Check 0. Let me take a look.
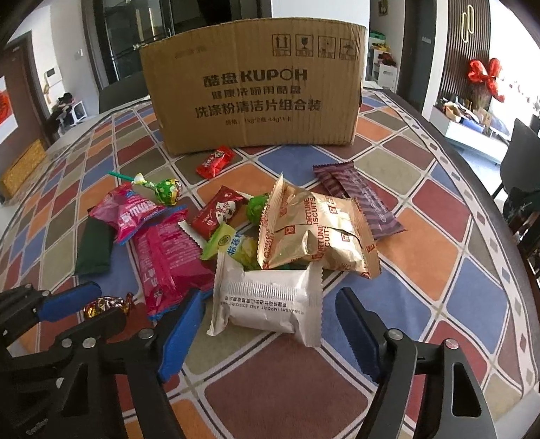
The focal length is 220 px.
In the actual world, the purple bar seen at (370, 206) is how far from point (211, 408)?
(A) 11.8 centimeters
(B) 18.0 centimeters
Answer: B
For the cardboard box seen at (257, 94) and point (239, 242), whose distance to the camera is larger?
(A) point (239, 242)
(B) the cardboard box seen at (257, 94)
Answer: B
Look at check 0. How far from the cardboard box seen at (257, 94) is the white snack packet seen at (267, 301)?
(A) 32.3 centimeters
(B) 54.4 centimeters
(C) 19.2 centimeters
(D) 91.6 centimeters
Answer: C
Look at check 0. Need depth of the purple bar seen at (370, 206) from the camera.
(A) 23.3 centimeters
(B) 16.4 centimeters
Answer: B
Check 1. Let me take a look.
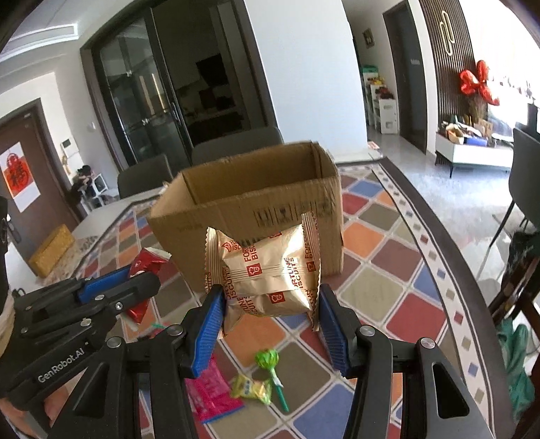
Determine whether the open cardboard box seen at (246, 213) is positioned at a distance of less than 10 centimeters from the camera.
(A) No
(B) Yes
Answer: A
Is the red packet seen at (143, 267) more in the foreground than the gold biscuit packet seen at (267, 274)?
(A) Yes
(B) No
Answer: B
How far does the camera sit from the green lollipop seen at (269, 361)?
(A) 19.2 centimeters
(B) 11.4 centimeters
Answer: A
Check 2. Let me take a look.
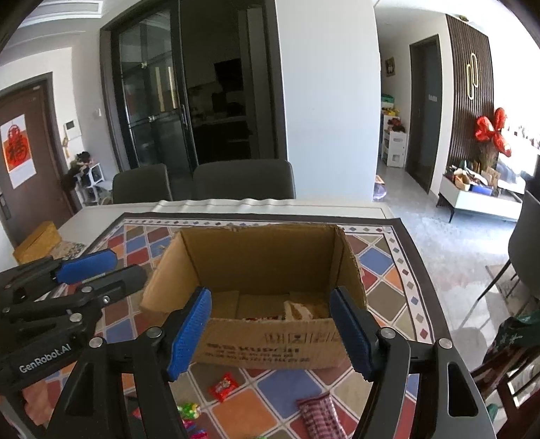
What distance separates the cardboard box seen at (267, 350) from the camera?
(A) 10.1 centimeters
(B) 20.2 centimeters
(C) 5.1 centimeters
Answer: B
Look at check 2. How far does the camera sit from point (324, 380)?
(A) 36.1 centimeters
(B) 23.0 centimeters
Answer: B
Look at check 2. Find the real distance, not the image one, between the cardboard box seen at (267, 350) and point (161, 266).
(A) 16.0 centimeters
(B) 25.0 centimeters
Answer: A
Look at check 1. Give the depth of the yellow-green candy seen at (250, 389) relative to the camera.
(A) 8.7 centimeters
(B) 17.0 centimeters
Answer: B
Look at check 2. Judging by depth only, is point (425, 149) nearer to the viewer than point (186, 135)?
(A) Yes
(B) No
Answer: B
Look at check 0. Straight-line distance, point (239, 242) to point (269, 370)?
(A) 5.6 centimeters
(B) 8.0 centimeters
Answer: B
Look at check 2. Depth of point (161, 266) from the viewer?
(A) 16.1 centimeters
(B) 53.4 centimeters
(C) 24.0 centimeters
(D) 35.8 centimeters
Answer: C
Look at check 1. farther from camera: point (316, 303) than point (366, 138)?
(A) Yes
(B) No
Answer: B
